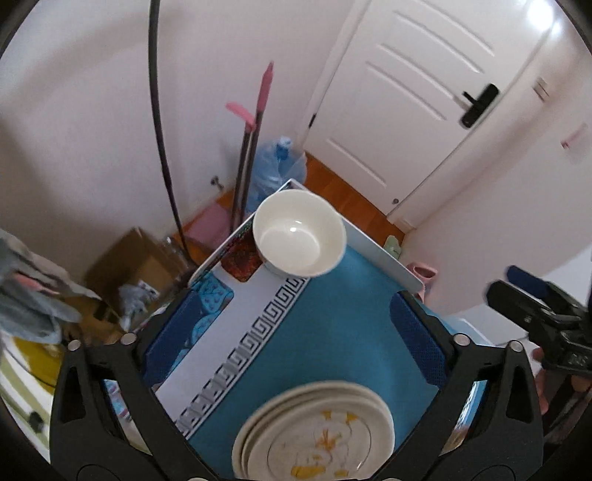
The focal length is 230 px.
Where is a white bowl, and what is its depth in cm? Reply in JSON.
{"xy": [300, 233], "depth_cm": 26.5}
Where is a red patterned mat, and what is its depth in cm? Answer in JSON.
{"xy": [241, 259], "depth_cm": 24.6}
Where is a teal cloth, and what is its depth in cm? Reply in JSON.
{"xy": [333, 322], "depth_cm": 24.5}
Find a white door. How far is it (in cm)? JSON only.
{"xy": [418, 93], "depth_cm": 64.0}
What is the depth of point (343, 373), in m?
0.218
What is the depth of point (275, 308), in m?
0.236
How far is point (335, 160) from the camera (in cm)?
111.7
